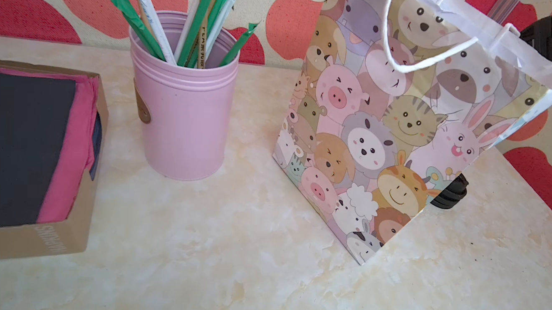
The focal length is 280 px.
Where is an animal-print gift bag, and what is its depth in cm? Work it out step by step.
Position in the image: (422, 81)
Edges: (323, 4), (463, 169)
Size in pixels = sqrt((463 - 323)^2 + (169 - 4)^2) = 216 px
Actual size: about 20.7 cm
Depth = focal length * actual size / size in pixels = 280 * 20.7 / 216 = 26.8 cm
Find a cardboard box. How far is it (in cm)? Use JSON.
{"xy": [58, 238], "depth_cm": 25.9}
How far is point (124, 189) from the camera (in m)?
0.34
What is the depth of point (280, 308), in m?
0.32
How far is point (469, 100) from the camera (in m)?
0.23
